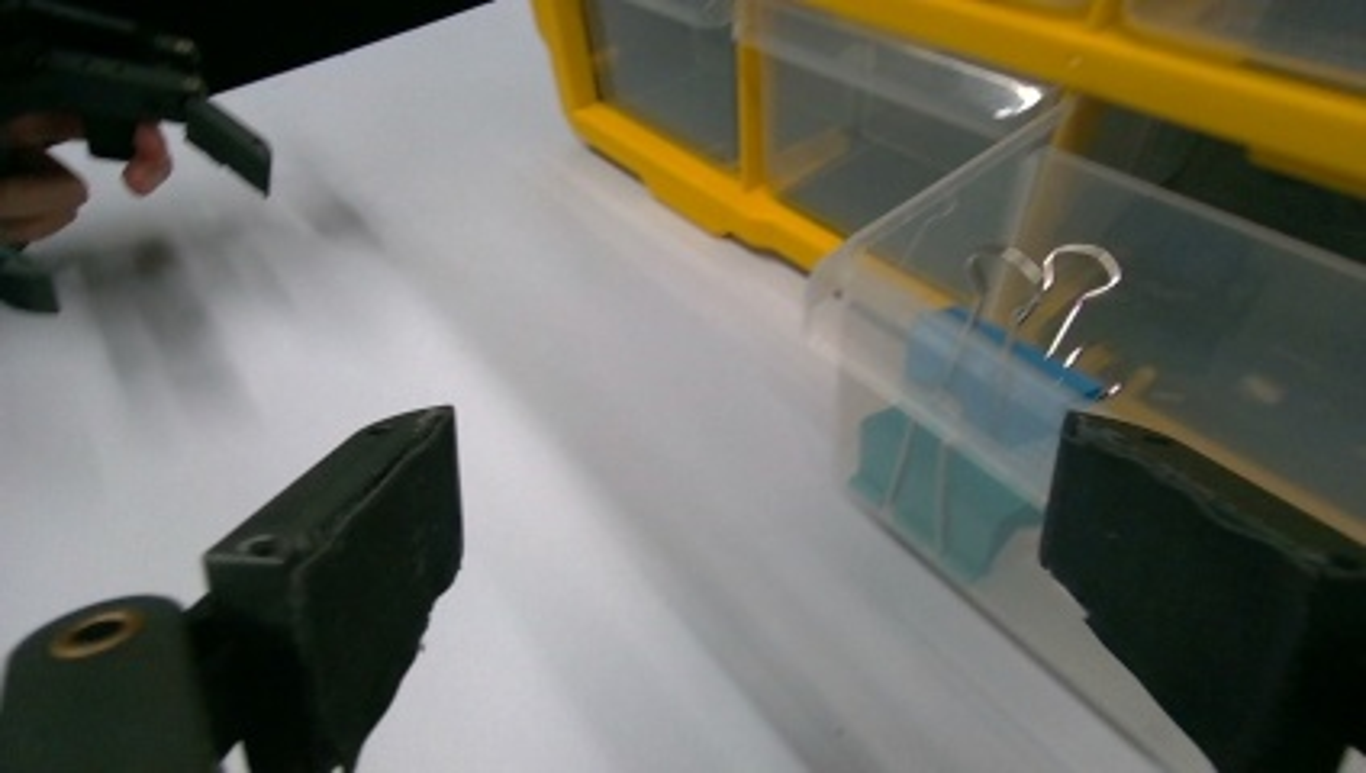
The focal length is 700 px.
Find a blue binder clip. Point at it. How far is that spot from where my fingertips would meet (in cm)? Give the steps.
Where the fingertips would meet: pixel (737, 439), depth ≈ 11.2 cm
Blue binder clip: pixel (932, 487), depth ≈ 17.2 cm
Ahead = object depth - fingertip depth = 17.2 - 11.2 = 6.0 cm
Right of the fingertips ≈ 5.3 cm
Down from the fingertips ≈ 1.6 cm
Distance = √(ahead² + right² + down²) = √(6.0² + 5.3² + 1.6²) = 8.2 cm
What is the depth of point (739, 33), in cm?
24.1
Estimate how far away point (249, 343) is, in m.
0.301
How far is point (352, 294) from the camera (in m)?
0.317
